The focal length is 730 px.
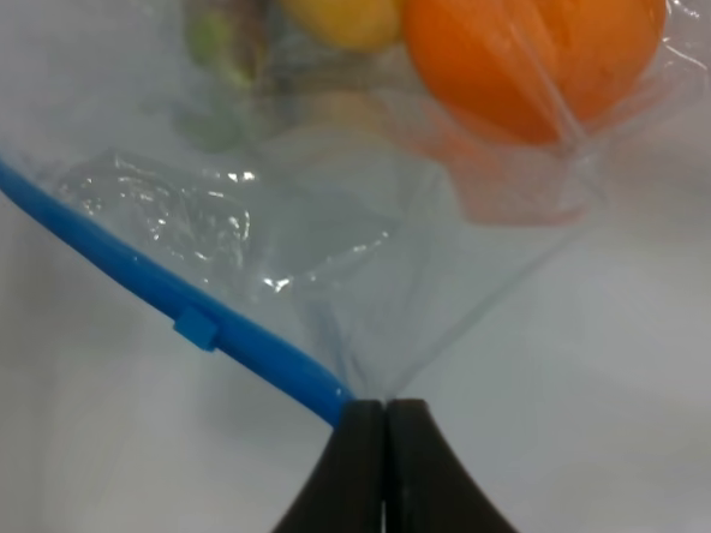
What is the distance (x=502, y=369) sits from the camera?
0.237m

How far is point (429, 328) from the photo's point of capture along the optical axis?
25.1cm

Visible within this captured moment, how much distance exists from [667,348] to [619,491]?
0.044m

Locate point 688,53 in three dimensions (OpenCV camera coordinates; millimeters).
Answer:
(108, -69, 238)

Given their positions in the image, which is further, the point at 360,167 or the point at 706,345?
the point at 360,167

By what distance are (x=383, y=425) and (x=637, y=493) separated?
0.139m

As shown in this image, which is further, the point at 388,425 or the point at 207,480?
the point at 207,480

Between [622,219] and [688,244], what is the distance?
21 mm

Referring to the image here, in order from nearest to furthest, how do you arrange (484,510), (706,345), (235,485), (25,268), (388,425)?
(484,510) < (388,425) < (706,345) < (235,485) < (25,268)

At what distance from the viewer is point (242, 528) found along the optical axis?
25.9 cm

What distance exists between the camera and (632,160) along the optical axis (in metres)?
0.239

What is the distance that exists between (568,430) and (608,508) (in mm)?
24

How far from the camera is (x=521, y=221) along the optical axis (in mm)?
247

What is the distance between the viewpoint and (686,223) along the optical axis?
0.227m

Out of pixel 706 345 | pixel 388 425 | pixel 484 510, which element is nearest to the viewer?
pixel 484 510

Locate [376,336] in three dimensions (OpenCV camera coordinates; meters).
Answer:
(0.007, 0.025, 0.256)

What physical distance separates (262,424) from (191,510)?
0.041 m

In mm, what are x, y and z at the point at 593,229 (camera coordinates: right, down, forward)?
(77, -12, 237)

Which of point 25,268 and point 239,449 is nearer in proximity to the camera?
point 239,449

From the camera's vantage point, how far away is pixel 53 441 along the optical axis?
0.303 m

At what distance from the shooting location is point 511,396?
233 millimetres

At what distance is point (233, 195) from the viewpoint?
28.7cm

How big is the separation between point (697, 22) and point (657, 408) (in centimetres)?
12.6
